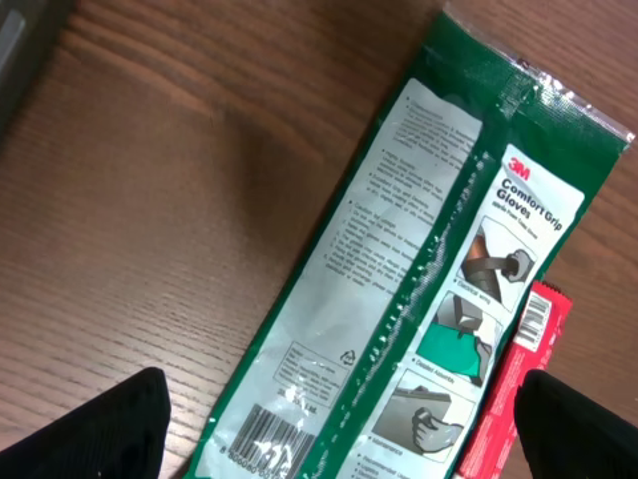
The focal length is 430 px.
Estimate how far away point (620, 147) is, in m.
0.259
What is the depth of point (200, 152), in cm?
23.0
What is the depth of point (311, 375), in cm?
22.3
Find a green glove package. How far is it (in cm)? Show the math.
Position in the image: (488, 153)
Edges: (311, 242), (501, 349)
Apparent size = √((501 - 311)² + (349 - 242)²) = 218 px
Real size ≈ 12.4 cm
Distance from the camera = focal length · real size / apparent size = 430 · 12.4 / 218 = 24.5 cm
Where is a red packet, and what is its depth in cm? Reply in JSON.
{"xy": [546, 306], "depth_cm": 26.0}
